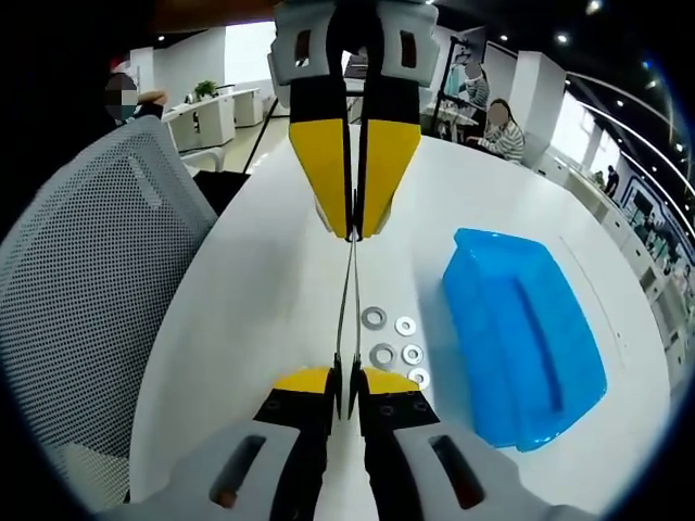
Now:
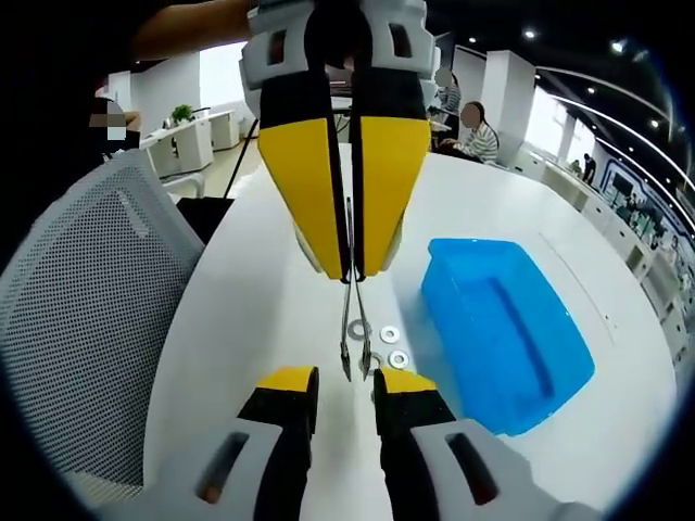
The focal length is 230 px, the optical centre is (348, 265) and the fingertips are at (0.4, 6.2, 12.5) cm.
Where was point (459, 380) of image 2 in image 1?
[473, 384]
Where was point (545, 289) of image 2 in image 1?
[567, 295]
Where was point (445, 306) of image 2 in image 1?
[465, 301]
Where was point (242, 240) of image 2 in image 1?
[257, 213]
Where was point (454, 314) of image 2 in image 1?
[476, 310]
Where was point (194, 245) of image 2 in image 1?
[207, 216]
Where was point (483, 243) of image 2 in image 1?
[510, 239]
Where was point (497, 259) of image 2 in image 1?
[522, 258]
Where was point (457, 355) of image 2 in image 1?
[473, 356]
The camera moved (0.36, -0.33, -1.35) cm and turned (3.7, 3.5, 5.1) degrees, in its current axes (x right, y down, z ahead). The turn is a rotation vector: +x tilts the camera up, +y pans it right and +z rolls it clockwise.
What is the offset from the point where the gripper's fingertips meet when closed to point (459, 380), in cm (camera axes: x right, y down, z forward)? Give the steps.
Same point in image 1: (473, 384)
Lens distortion: too large to triangulate
Depth ~ 13.8 cm
Right of the camera ~ 8.1 cm
Down from the camera ~ 8.4 cm
From the fingertips = (right, down, depth) - fingertips = (8.1, 8.4, 13.8) - (0.4, 6.2, 12.5) = (7.7, 2.2, 1.3) cm
If I closed now, would that point be between the fingertips? no
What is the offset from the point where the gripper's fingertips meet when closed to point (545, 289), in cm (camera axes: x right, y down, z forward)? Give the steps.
Same point in image 1: (567, 295)
Lens distortion: too large to triangulate
Depth ~ 15.9 cm
Right of the camera ~ 18.9 cm
Down from the camera ~ 2.3 cm
From the fingertips = (right, down, depth) - fingertips = (18.9, 2.3, 15.9) - (0.4, 6.2, 12.5) = (18.5, -3.9, 3.4) cm
If I closed now, would that point be between the fingertips? no
